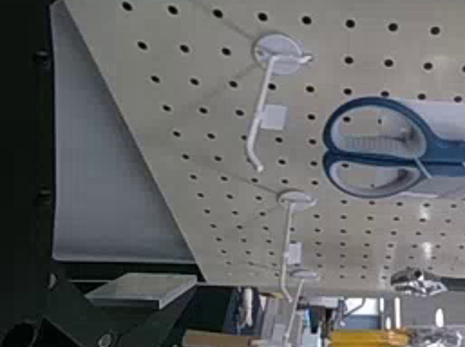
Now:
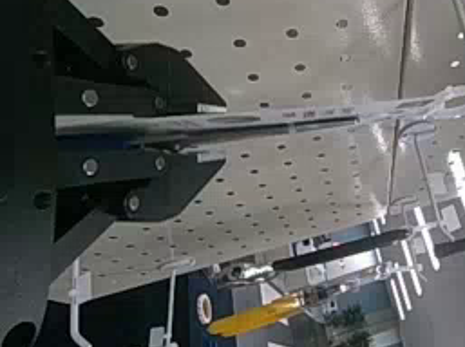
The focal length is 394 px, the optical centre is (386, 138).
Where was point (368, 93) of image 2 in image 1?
out of view
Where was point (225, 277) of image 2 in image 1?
[404, 277]
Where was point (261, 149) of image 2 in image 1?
[447, 186]
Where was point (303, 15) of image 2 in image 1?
out of view
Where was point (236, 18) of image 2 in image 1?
out of view
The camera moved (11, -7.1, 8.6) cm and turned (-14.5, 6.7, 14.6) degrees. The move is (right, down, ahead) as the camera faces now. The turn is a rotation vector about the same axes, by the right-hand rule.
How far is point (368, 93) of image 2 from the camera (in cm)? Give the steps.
Same point in image 1: out of view, so can't triangulate
Depth by eye ~ 28.9 cm
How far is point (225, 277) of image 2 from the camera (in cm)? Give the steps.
Same point in image 1: (404, 277)
Lens distortion: small
Corrected for the turn = (404, 277) rotated by (14.5, -6.7, -14.6) degrees = (379, 170)
Disparity in x = 379 - 225 = 154 px
Pixels from centre = 379 - 386 = -7 px
Depth = (focal length * move right - pixels from centre * move ahead) / disparity = (394 * 11 - (-7) * 8.6) / 154 = (4334 - (-60.2)) / 154 = 4394.2 / 154 = 28.5 cm
